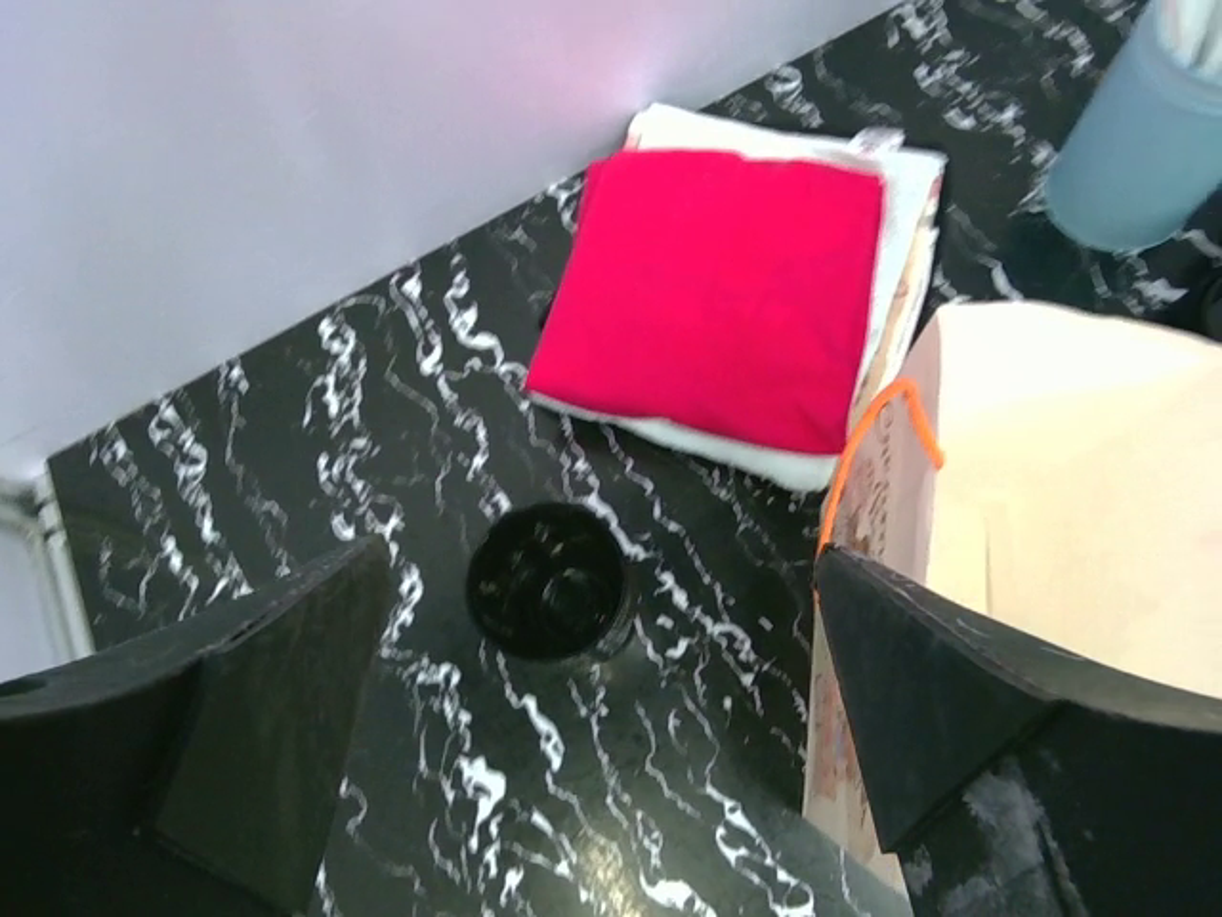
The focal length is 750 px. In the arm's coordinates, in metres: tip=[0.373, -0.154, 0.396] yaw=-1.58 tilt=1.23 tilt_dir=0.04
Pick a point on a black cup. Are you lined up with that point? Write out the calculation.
Black cup: pixel (548, 572)
Where the gripper would land if lowered straight down: (679, 693)
Gap right in the picture ≈ -0.080 m
Gap up in the picture ≈ 0.070 m
Picture right, in the arm's axes = (cos(yaw), sin(yaw)) = (cos(-1.58), sin(-1.58)) = (-0.009, -1.000)
Picture up, in the arm's axes = (-sin(yaw), cos(yaw)) = (1.000, -0.009)
Move = gap right * picture right + gap up * picture up = -0.080 * (-0.009, -1.000) + 0.070 * (1.000, -0.009) = (0.071, 0.079) m
New position = tip + move = (0.373, -0.154) + (0.071, 0.079) = (0.444, -0.075) m
Length of the move = sqrt(0.071^2 + 0.079^2) = 0.106 m
Lined up (within 0.02 m)? 0.106 >= 0.02, so no
